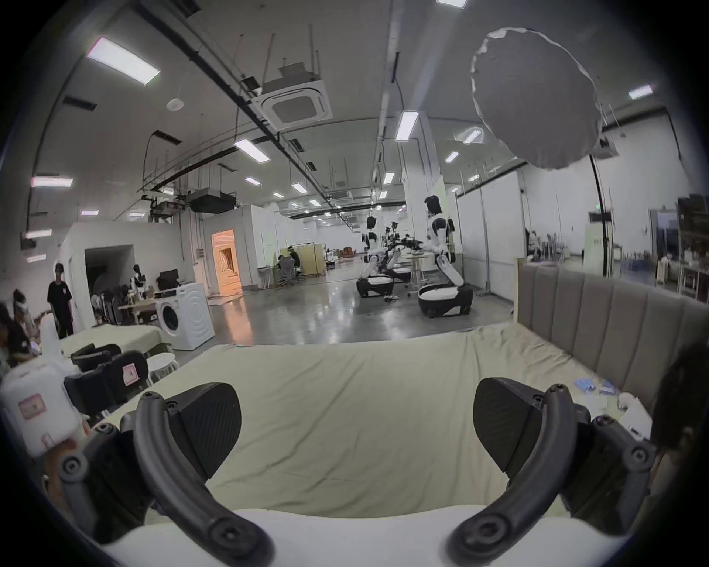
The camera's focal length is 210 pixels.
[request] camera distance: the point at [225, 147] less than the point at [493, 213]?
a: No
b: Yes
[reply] a
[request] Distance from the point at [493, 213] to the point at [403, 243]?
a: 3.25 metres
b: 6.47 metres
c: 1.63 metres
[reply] c
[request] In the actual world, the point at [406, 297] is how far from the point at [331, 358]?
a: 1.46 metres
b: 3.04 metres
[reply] b
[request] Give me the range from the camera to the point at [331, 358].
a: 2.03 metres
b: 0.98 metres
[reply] b
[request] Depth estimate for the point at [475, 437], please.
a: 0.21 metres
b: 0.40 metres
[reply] b
